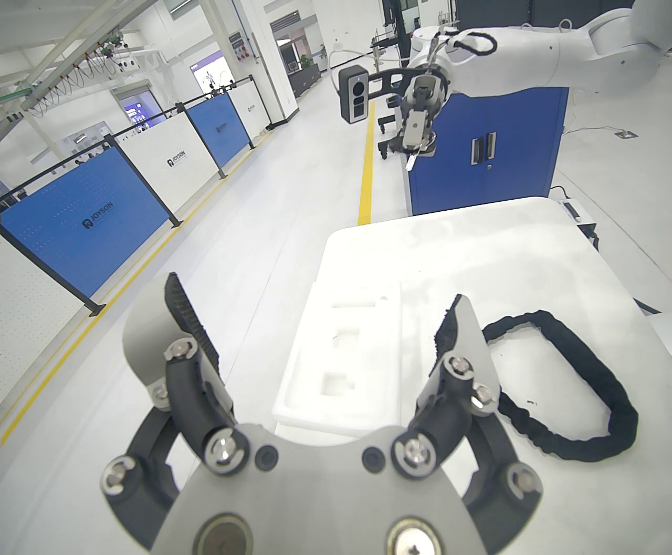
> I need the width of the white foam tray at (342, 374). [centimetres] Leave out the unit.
19.8
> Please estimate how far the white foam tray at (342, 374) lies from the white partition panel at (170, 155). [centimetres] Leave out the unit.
392.6
